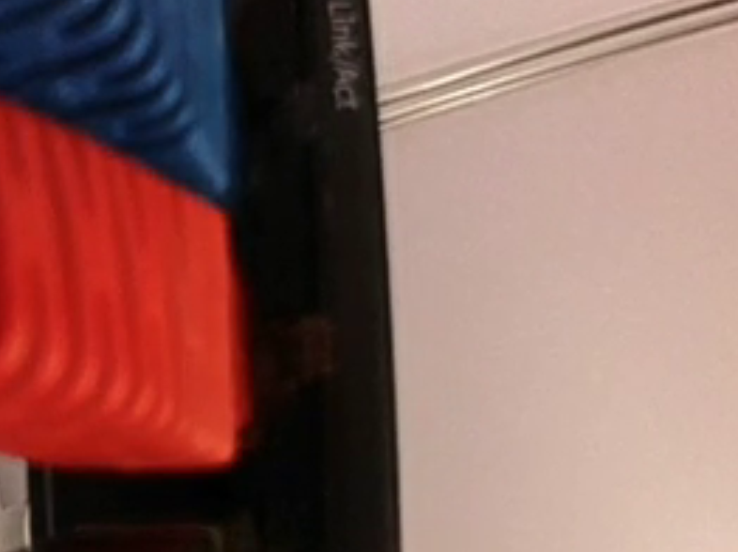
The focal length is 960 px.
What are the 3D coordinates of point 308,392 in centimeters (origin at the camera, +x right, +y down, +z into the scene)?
(-0.5, 0.9, 7.4)

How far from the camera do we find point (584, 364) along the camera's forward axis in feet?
2.741

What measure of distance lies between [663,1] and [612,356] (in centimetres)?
35.8

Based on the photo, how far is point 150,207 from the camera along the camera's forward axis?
2.37 inches

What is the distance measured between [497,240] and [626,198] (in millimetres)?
134

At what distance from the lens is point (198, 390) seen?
64mm

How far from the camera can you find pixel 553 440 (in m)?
0.815

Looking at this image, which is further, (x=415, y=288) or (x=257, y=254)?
(x=415, y=288)

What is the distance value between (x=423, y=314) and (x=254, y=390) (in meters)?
0.780

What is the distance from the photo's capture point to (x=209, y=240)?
68mm

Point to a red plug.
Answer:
(71, 311)

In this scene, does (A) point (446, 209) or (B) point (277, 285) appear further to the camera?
(A) point (446, 209)

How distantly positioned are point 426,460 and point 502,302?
0.514 feet

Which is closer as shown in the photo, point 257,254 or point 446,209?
point 257,254

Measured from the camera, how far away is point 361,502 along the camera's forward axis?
0.236ft

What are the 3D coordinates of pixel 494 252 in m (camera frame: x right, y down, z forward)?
(0.114, -0.022, 0.869)

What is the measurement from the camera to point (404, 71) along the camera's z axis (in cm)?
88.1

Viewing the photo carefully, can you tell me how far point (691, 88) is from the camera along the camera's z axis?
0.920 meters
